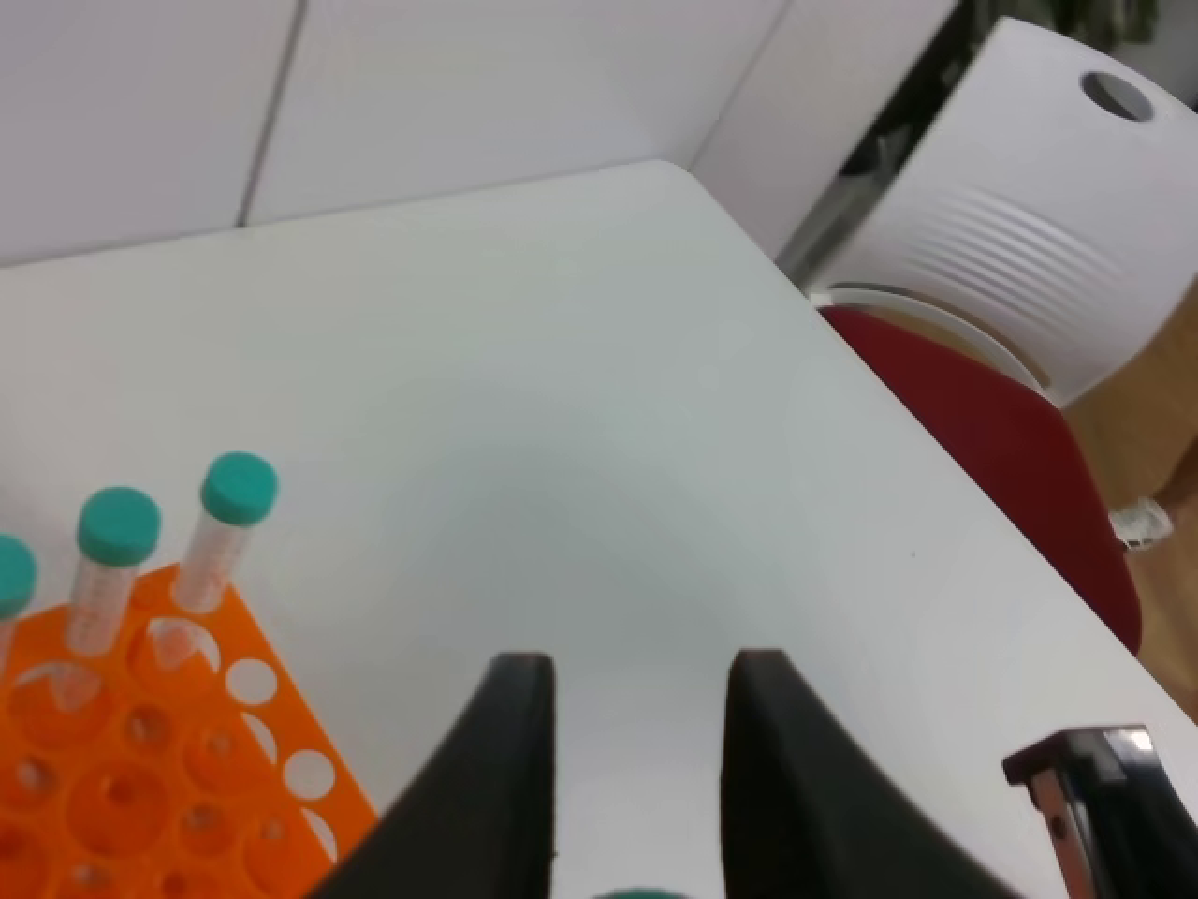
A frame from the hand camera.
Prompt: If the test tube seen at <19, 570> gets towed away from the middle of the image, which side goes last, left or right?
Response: right

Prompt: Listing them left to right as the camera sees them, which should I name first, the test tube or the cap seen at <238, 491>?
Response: the test tube

